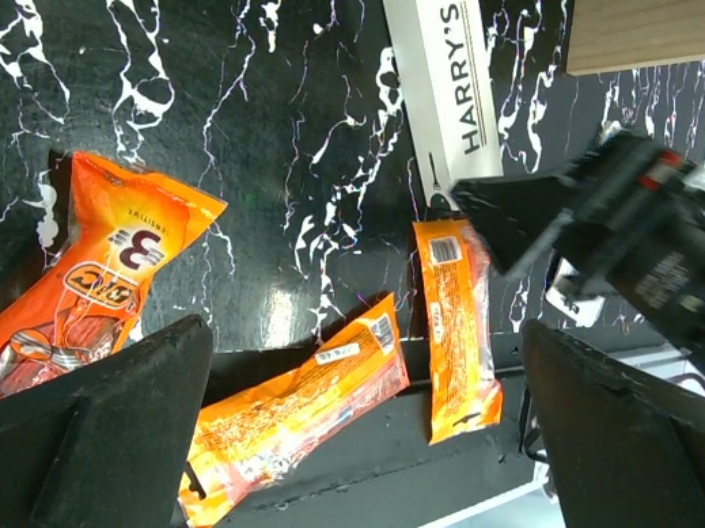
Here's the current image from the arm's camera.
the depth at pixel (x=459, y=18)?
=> about 33.4 cm
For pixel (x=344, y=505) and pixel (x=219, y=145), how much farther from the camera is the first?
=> about 9.1 cm
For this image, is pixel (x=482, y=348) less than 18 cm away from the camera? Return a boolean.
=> false
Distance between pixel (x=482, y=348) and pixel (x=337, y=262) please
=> about 13.8 cm
